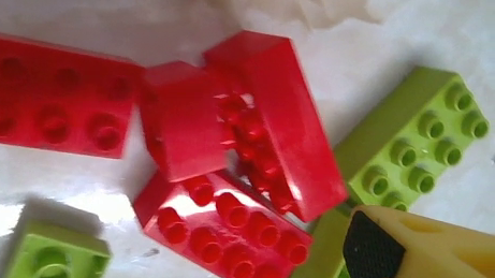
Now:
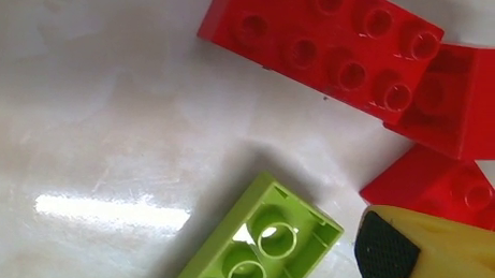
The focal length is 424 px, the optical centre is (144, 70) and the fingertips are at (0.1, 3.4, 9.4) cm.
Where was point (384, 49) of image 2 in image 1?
[81, 100]
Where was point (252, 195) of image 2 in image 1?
[17, 246]
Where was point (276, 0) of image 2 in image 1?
out of view
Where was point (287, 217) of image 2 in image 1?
[64, 254]
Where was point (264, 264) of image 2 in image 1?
out of view
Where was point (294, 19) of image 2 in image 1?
out of view
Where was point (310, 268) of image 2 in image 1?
out of view
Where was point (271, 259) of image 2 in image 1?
out of view
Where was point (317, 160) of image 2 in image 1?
[87, 192]
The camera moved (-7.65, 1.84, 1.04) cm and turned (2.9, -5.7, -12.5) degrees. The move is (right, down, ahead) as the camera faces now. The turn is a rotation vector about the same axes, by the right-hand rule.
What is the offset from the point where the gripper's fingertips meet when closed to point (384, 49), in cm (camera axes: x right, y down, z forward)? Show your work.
Same point in image 1: (81, 100)
Lens distortion: small
With the camera's turn undone = (81, 100) rotated by (-2.9, 5.7, 12.5) degrees = (116, 111)
Disparity in x = 116 - 384 = -268 px
Pixels from centre = 116 - 144 = -28 px
Depth = (focal length * move right - pixels from centre * move ahead) / disparity = (424 * (-7.65) - (-28) * 1.04) / (-268) = (-3243.6 - (-29.12)) / (-268) = -3214.48 / (-268) = 12.0 cm
Right of the camera = (x - centre x) * depth / focal length = (384 - 144) * 12.0 / 424 = 6.8 cm
Down from the camera = (y - centre y) * depth / focal length = (49 - 70) * 12.0 / 424 = -0.6 cm
From the fingertips = (right, down, depth) - fingertips = (6.8, -0.6, 12.0) - (0.1, 3.4, 9.4) = (6.7, -4.0, 2.6) cm
Is that point where the fingertips would close? no
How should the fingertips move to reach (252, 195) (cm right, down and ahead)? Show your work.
Same point in image 1: (17, 246)
Lens distortion: small
With the camera's turn undone = (17, 246) rotated by (-2.9, 5.7, 12.5) degrees = (23, 239)
Disparity in x = 23 - 252 = -229 px
Pixels from centre = 23 - 144 = -121 px
Depth = (focal length * move right - pixels from centre * move ahead) / disparity = (424 * (-7.65) - (-121) * 1.04) / (-229) = (-3243.6 - (-125.84)) / (-229) = -3117.76 / (-229) = 13.6 cm
Right of the camera = (x - centre x) * depth / focal length = (252 - 144) * 13.6 / 424 = 3.5 cm
Down from the camera = (y - centre y) * depth / focal length = (195 - 70) * 13.6 / 424 = 4.0 cm
From the fingertips = (right, down, depth) - fingertips = (3.5, 4.0, 13.6) - (0.1, 3.4, 9.4) = (3.4, 0.6, 4.2) cm
Is that point where the fingertips would close? no
